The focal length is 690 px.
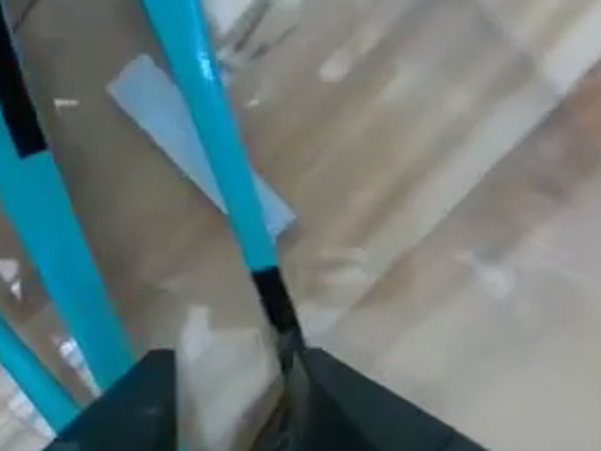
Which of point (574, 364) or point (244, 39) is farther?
point (574, 364)

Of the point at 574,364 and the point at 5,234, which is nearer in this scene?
the point at 5,234

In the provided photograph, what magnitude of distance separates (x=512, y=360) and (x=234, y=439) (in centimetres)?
6.0

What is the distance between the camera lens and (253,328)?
5.30 inches

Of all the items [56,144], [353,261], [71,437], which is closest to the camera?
[71,437]

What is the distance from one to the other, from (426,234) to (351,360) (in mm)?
29

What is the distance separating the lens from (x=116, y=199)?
123 millimetres

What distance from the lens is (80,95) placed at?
118 mm

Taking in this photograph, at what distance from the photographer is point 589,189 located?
14.9 cm

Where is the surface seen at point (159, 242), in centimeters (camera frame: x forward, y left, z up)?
(12.7, 2.6, -0.3)

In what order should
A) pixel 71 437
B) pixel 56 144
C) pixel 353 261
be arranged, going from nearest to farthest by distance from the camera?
pixel 71 437
pixel 56 144
pixel 353 261

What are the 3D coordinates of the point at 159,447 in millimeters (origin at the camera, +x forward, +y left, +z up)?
(77, 16, -26)

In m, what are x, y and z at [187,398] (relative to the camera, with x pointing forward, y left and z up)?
(0.134, 0.022, -0.034)

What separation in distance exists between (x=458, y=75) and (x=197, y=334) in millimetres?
69

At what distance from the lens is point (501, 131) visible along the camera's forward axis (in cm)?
14.1

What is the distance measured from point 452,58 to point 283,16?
33 mm

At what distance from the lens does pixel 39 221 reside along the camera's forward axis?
11.6 cm

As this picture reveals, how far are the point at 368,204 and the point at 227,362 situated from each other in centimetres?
4.1

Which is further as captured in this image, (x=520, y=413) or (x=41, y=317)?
(x=520, y=413)

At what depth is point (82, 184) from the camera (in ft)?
0.396

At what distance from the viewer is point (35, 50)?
0.114 meters

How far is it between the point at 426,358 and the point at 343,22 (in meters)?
0.069

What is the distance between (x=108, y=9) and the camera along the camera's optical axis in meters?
0.117
